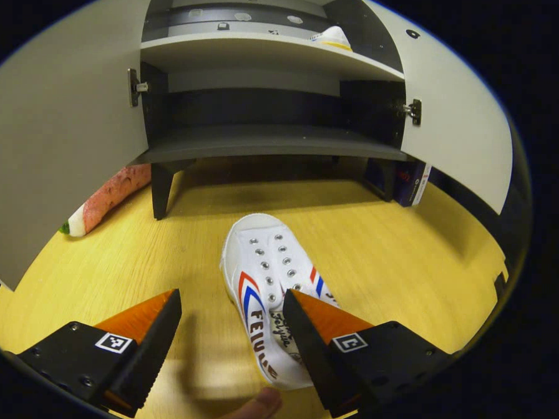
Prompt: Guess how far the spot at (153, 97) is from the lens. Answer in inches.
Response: 9.0 in

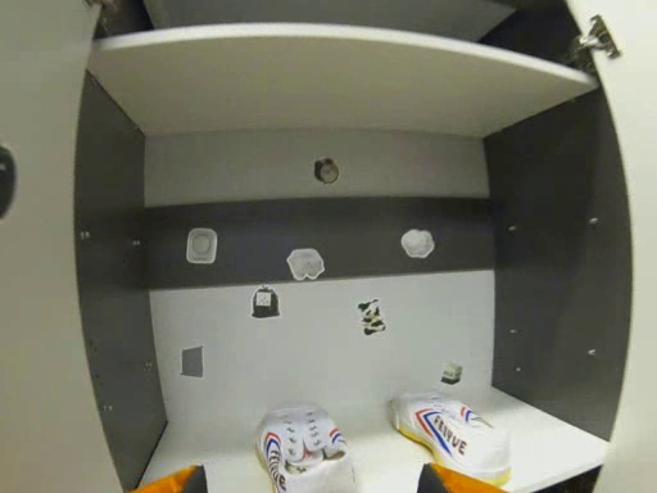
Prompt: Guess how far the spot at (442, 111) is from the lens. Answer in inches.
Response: 20.0 in

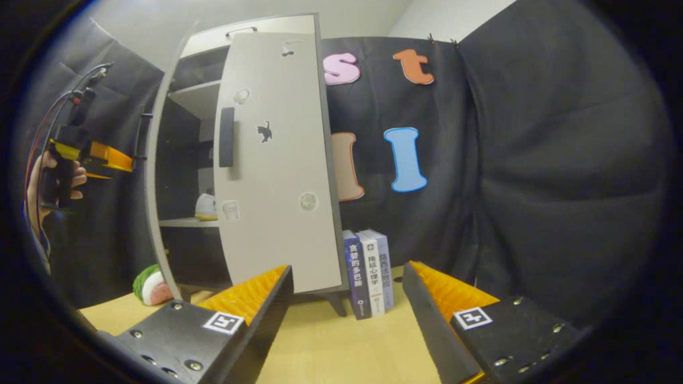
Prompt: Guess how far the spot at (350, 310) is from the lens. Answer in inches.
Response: 20.4 in

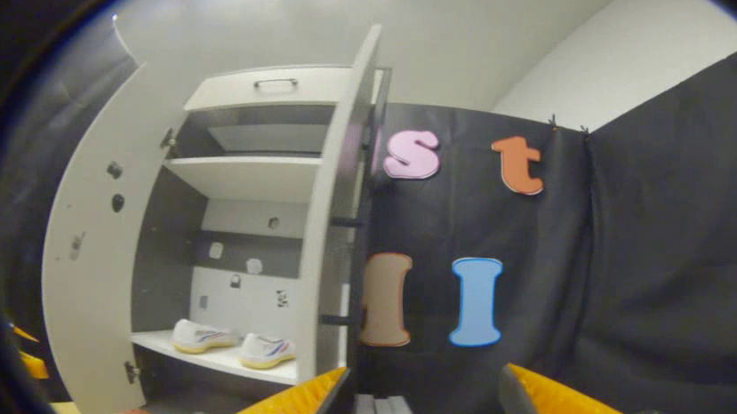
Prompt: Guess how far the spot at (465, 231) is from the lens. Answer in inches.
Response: 33.8 in

